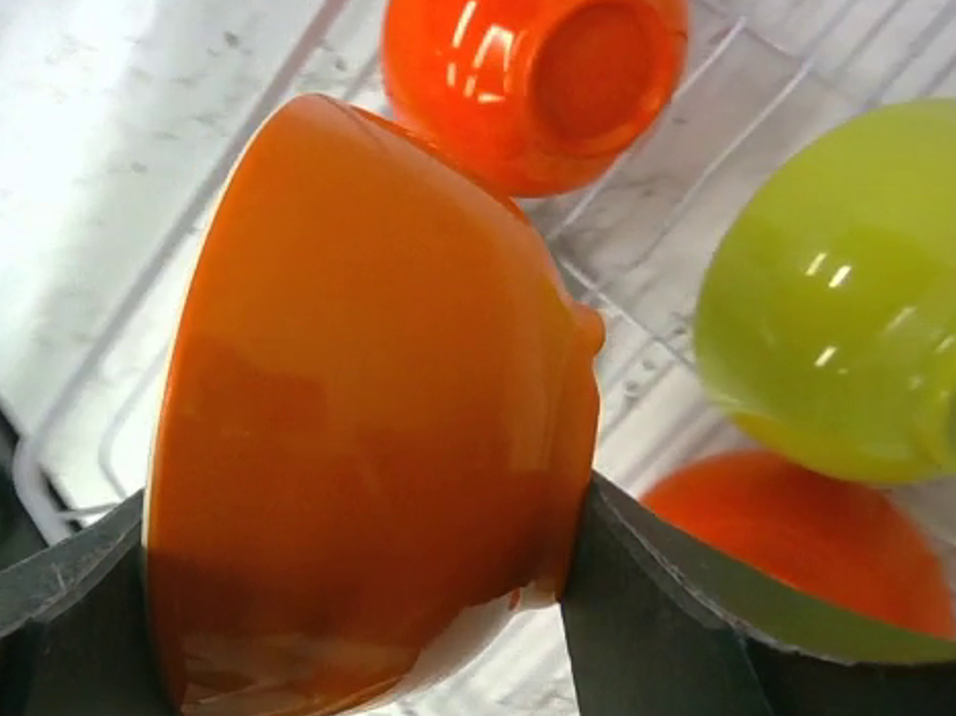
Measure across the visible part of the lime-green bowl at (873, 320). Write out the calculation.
Physical size: about 9.7 cm
Opposite edges: (871, 113), (871, 479)
Apparent size = 479 - 113 = 366 px
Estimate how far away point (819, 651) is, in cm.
6.4
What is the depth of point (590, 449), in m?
0.13
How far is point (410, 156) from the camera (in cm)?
12.4
